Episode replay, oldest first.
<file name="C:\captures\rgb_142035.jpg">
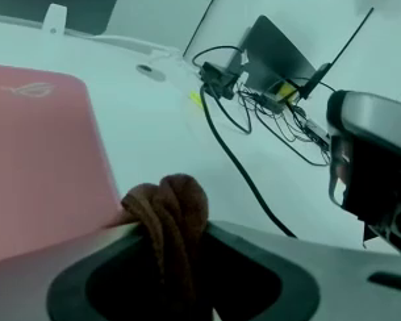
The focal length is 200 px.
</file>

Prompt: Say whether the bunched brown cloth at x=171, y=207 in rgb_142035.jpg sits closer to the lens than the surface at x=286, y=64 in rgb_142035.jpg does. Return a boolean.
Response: True

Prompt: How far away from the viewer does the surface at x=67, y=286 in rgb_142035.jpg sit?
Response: 1.9 inches.

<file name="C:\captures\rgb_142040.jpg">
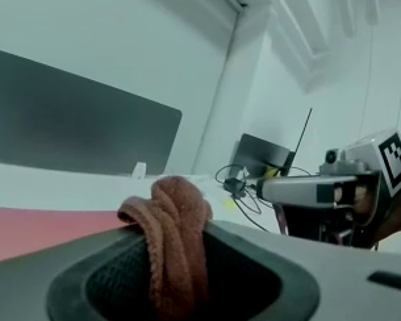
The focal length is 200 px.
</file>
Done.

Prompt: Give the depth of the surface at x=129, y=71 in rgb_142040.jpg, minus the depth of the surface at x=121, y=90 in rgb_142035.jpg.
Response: 18.2 inches.

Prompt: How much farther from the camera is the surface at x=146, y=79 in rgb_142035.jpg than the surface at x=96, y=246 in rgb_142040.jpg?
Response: 10.3 inches.

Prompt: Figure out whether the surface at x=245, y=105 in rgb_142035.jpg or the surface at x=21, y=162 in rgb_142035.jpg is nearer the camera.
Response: The surface at x=21, y=162 in rgb_142035.jpg.

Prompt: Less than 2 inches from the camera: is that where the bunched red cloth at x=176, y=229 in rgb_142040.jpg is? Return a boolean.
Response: False

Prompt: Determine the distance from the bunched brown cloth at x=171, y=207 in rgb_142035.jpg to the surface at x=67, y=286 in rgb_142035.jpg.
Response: 2.3 inches.

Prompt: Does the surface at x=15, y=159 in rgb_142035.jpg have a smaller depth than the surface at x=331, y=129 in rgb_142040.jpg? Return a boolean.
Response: True

